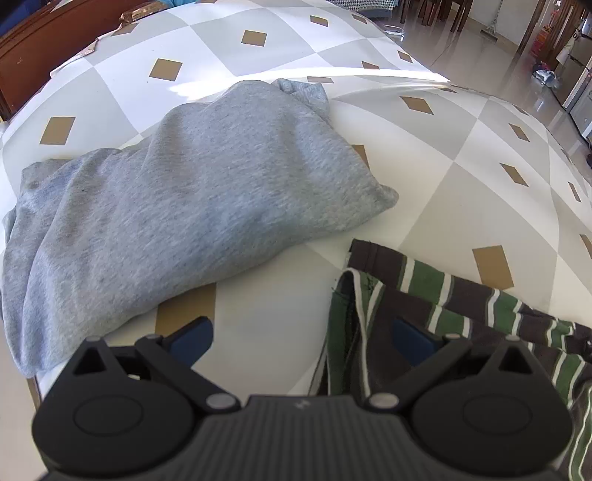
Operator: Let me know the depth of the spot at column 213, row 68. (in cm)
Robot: Approximately 35.8 centimeters.
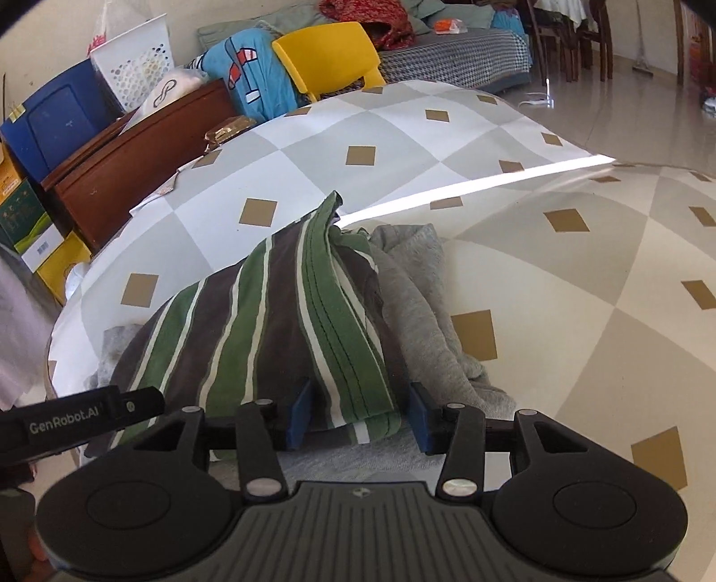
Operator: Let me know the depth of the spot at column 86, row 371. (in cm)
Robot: Approximately 29.7 centimeters.
